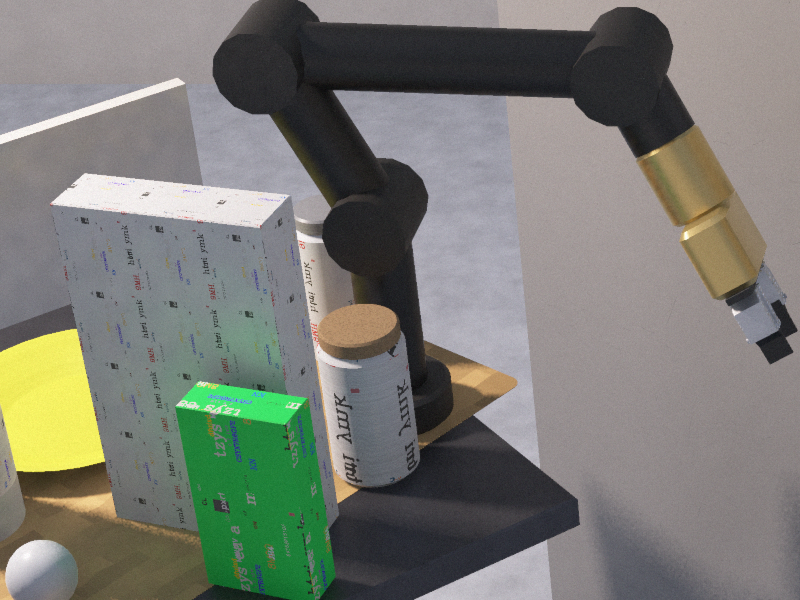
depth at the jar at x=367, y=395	6 feet
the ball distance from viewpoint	5 feet
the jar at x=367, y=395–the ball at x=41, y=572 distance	1 foot
